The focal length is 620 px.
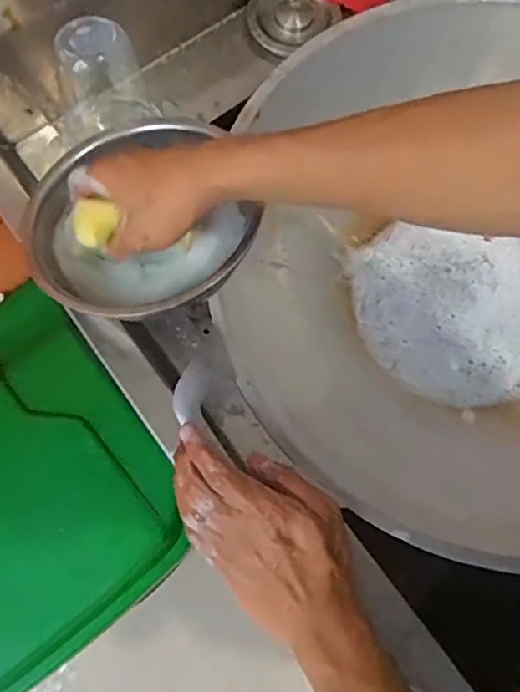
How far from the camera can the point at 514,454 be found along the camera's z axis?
1.894ft

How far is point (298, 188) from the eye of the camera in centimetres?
36.0

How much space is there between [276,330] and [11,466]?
356mm

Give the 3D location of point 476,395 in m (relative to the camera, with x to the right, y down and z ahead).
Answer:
(0.213, 0.049, 0.627)

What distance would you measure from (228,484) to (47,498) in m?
0.375

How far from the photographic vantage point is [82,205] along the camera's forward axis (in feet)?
1.372

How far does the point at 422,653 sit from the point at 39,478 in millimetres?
441

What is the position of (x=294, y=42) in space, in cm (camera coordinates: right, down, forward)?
(3.3, -29.0, 58.4)

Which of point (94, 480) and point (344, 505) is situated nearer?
point (344, 505)

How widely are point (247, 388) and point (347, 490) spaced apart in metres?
0.108

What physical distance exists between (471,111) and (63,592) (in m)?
0.628

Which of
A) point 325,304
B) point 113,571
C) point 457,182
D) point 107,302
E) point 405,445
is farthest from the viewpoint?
point 113,571

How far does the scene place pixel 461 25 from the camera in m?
0.590

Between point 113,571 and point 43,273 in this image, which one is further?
point 113,571

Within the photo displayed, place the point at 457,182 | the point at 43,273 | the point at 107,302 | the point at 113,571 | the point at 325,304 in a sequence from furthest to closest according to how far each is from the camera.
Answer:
the point at 113,571, the point at 325,304, the point at 107,302, the point at 43,273, the point at 457,182

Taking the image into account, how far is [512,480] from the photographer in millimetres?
547

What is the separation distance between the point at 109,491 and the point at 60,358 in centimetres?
16.5

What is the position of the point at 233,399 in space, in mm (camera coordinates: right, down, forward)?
(-21, 42, 486)

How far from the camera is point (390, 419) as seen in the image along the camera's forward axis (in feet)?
1.883

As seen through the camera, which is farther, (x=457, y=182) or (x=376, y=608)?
(x=376, y=608)

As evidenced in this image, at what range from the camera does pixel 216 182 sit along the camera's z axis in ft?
1.243

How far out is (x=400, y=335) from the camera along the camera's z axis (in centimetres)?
64.1

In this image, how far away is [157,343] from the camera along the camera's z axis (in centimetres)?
49.4
